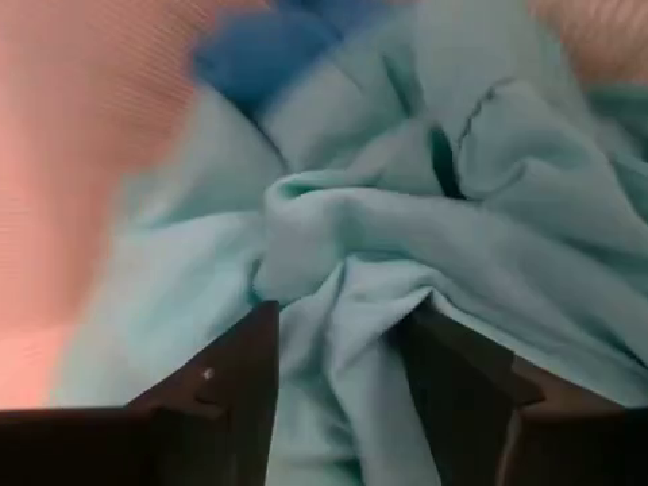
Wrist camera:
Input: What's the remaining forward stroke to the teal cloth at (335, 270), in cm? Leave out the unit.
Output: 0.8
